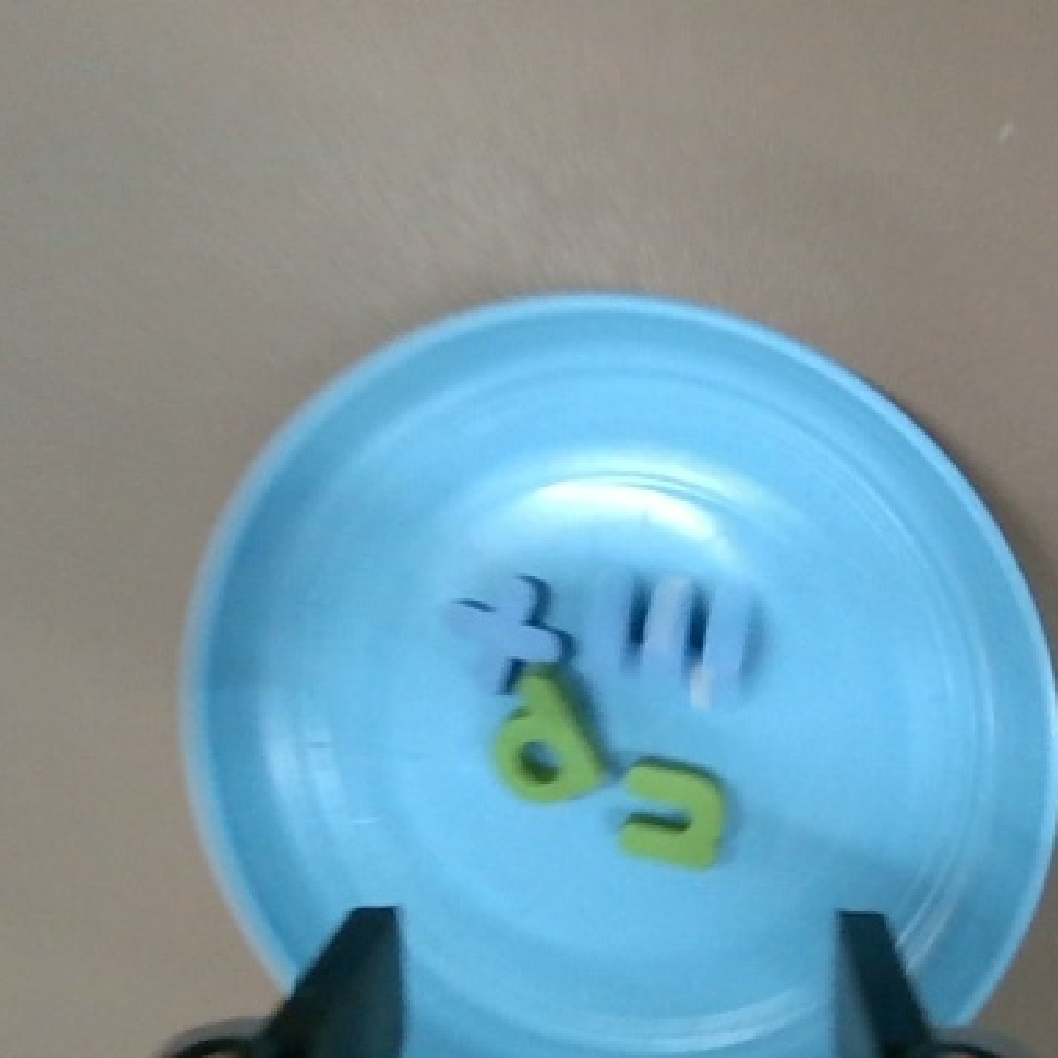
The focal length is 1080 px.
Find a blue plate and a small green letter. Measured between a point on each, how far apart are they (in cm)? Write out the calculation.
Blue plate: pixel (787, 613), depth ≈ 24.7 cm
Small green letter: pixel (547, 757), depth ≈ 25.9 cm
Gap across the image ≈ 6.7 cm
Depth gap = 25.9 − 24.7 = 1.2 cm
Distance = √(gap across the image² + depth gap²) = √(6.7² + 1.2²) = 6.8 cm
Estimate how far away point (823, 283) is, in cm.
23.8
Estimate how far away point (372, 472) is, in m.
0.248
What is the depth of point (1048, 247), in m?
0.230
